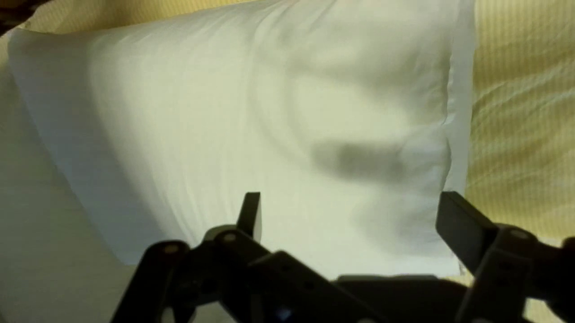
Of pixel (250, 257) and pixel (43, 124), the shallower in depth is pixel (250, 257).
From the lens, pixel (309, 281) is about 8.7 cm away.
Pixel (35, 267) lies at roughly 89.2 cm from the camera.
Seen from the camera, pixel (476, 266) lies at a depth of 13.0 cm.
The estimated depth of pixel (81, 124) from the camera is 63.4 cm.
